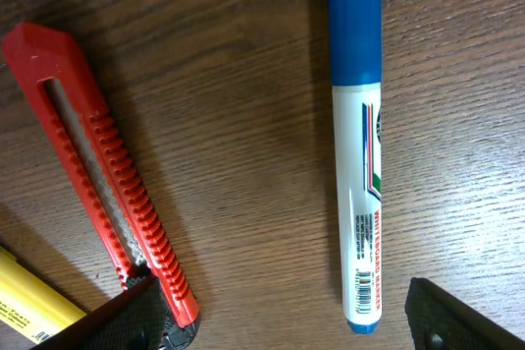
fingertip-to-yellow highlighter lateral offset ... 12.2 centimeters left
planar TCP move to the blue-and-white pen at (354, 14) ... 1.9 centimeters right, then 7.5 centimeters up
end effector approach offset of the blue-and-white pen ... 2.7 centimeters
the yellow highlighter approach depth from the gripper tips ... 3.4 centimeters
